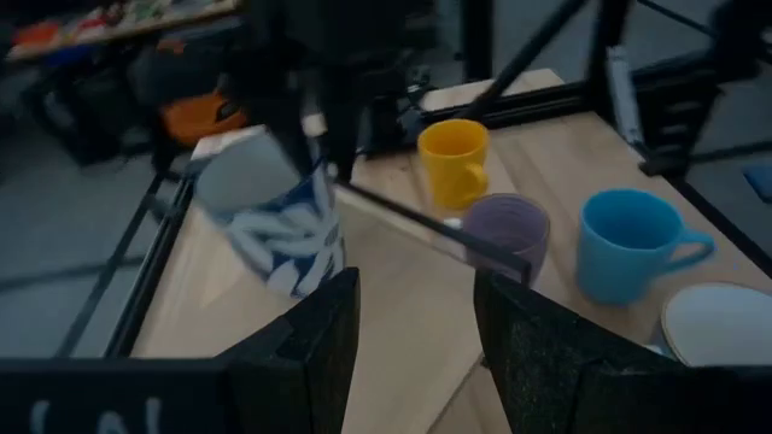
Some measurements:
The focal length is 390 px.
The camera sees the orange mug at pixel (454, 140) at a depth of 54.4 cm.
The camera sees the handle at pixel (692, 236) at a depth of 36.6 cm.
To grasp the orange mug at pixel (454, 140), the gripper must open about 7.7 cm.
